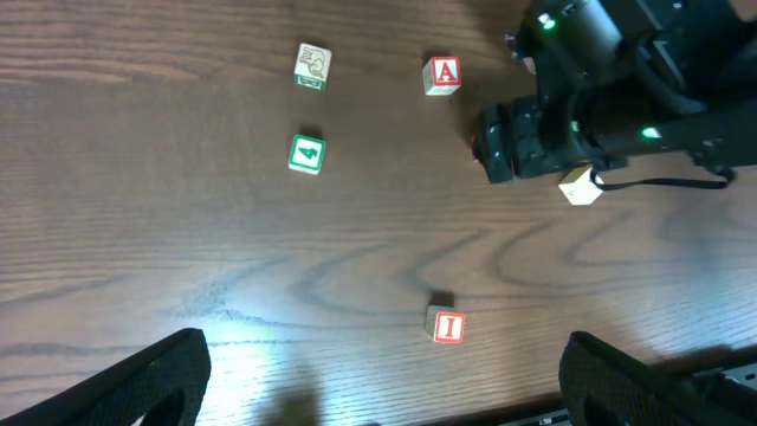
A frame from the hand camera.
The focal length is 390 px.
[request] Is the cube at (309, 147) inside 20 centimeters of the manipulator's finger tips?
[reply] no
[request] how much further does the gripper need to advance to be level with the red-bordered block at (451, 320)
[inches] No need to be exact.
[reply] Something like 9 inches.
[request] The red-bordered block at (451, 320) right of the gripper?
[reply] yes
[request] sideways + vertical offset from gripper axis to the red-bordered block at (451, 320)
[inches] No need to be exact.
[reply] You'd move 3 inches right and 8 inches down.
